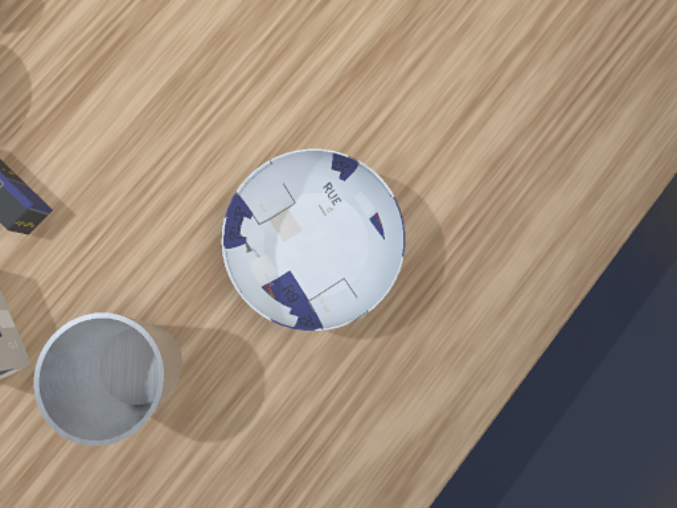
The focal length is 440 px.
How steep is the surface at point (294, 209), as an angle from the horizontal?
0 deg
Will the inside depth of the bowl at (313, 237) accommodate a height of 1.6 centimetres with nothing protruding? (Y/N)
Y
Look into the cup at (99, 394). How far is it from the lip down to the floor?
4.5 centimetres
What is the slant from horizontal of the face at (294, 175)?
51 deg
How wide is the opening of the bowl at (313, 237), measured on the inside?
10.6 centimetres
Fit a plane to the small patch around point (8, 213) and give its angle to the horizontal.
0 deg
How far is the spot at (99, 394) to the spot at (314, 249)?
15.8 centimetres
